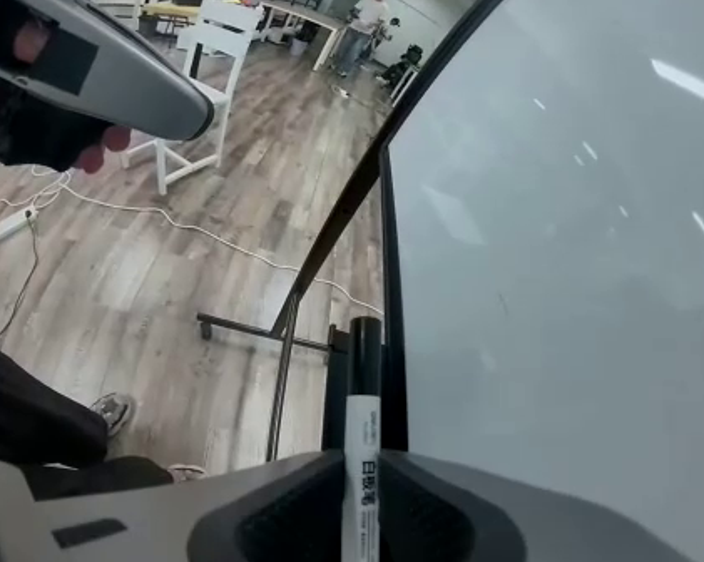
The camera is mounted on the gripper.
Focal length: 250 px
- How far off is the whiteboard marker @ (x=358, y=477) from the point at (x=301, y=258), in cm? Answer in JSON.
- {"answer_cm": 122.4}
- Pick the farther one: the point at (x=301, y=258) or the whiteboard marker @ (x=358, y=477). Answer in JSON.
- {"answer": "point at (x=301, y=258)"}
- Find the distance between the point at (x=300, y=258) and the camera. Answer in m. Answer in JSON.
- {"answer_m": 1.270}
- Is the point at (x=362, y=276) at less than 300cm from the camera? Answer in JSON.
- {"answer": true}
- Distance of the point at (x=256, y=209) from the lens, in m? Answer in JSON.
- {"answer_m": 1.309}
